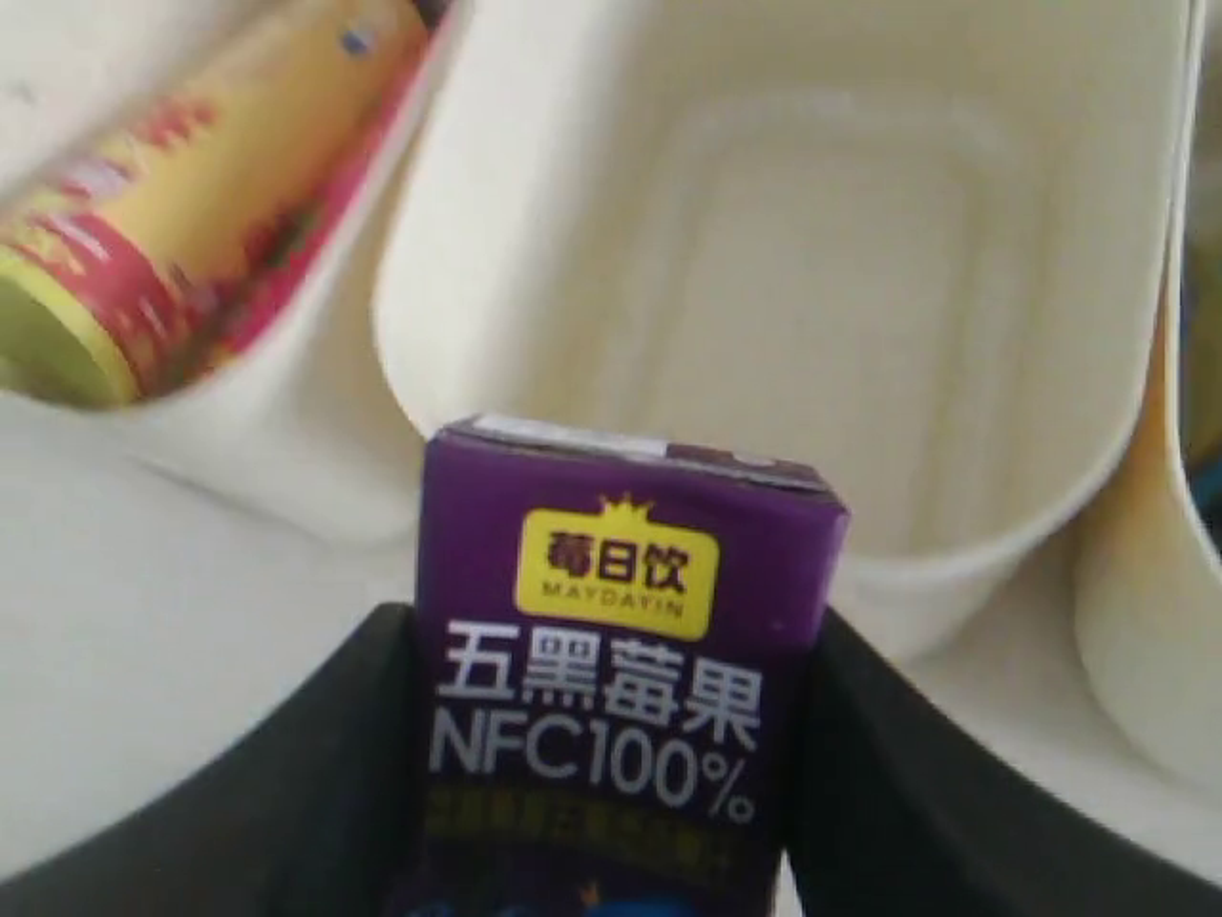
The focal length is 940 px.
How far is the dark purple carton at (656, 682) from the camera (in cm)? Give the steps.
Actual size: about 4.0 cm
Endpoints: (422, 664), (799, 694)
Size in the image = sqrt((799 - 422)^2 + (694 - 664)^2) = 378 px
Depth = focal length * actual size / size in the image = 940 * 4.0 / 378 = 9.9 cm
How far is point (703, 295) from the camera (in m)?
0.382
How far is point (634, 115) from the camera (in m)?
0.383
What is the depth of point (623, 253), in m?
0.392
